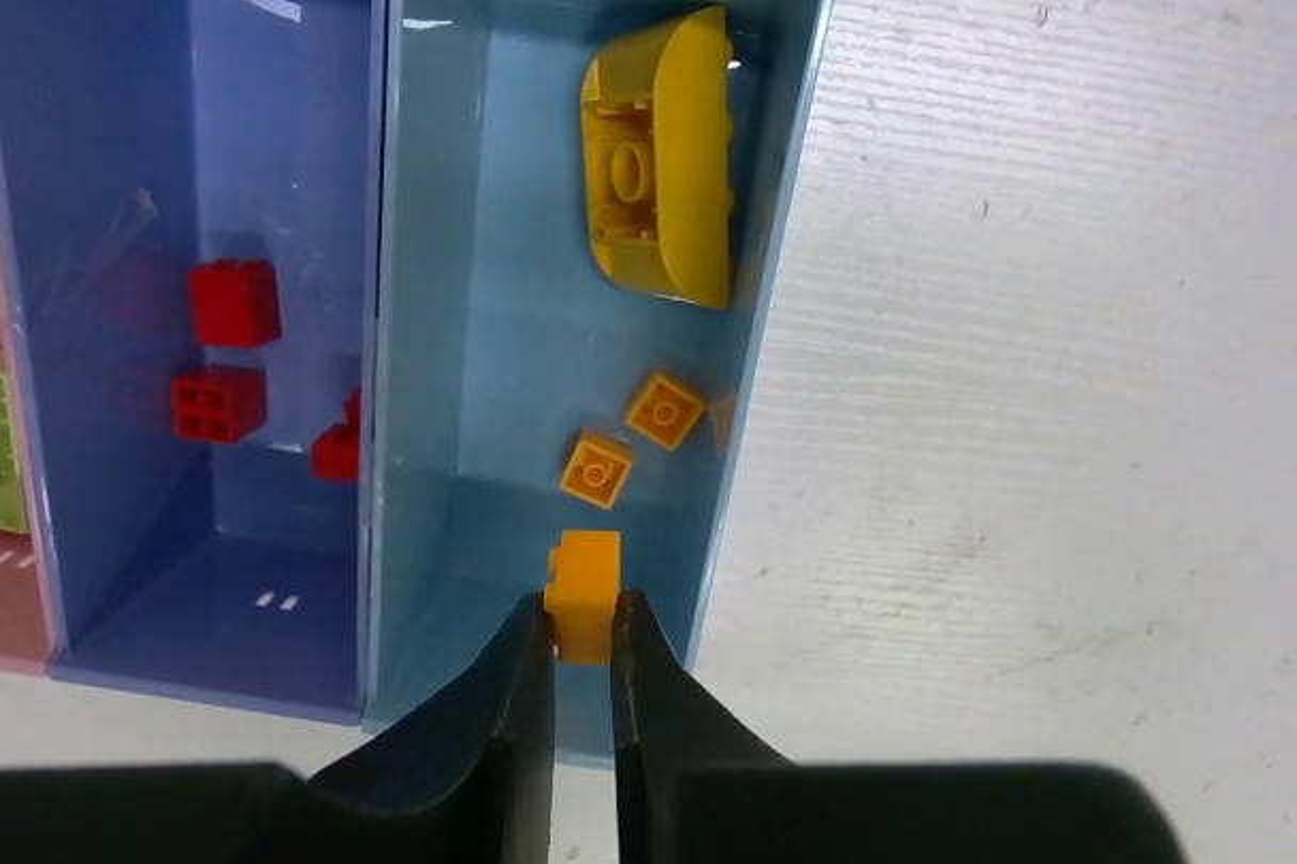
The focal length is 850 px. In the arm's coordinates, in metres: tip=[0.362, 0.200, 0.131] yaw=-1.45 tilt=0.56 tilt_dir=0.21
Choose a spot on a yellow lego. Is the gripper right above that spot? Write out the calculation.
Yellow lego: pixel (653, 88)
Spot straight below the gripper: (616, 470)
Offset right in the image ≈ 0.010 m
Offset up in the image ≈ 0.091 m
Image right, in the arm's axes = (cos(yaw), sin(yaw)) = (cos(-1.45), sin(-1.45)) = (0.121, -0.993)
Image up, in the arm's axes = (-sin(yaw), cos(yaw)) = (0.993, 0.121)
Move = offset right · image right + offset up · image up = 0.010 · (0.121, -0.993) + 0.091 · (0.993, 0.121) = (0.092, 0.001) m
New position = tip + move = (0.362, 0.200) + (0.092, 0.001) = (0.454, 0.201) m
Length of the move = √(0.092² + 0.001²) = 0.092 m
Lined up (within 0.02 m)? 0.092 ≥ 0.02, so no
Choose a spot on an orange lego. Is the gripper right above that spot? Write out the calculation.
Orange lego: pixel (664, 410)
Spot straight below the gripper: (616, 470)
Offset right in the image ≈ 0.013 m
Offset up in the image ≈ 0.016 m
Image right, in the arm's axes = (cos(yaw), sin(yaw)) = (cos(-1.45), sin(-1.45)) = (0.121, -0.993)
Image up, in the arm's axes = (-sin(yaw), cos(yaw)) = (0.993, 0.121)
Move = offset right · image right + offset up · image up = 0.013 · (0.121, -0.993) + 0.016 · (0.993, 0.121) = (0.017, -0.011) m
New position = tip + move = (0.362, 0.200) + (0.017, -0.011) = (0.379, 0.189) m
Length of the move = √(0.017² + (-0.011)²) = 0.02025 m
Lined up (within 0.02 m)? 0.02025 ≥ 0.02, so no
